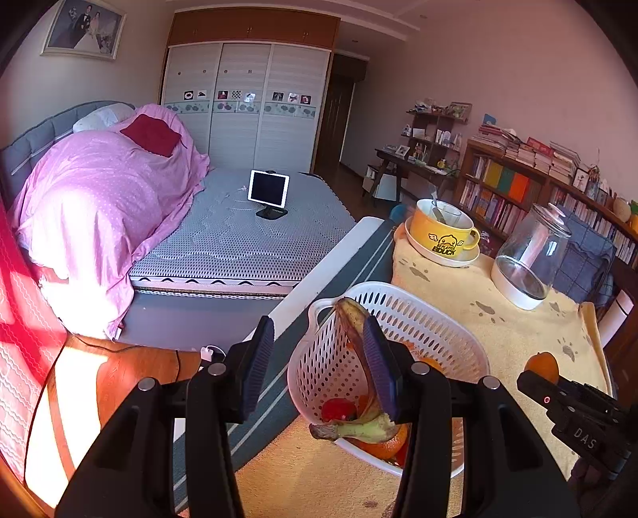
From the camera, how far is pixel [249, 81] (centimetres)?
262.2 cm, roughly.

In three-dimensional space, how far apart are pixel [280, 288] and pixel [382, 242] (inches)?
My estimate is 19.4 in.

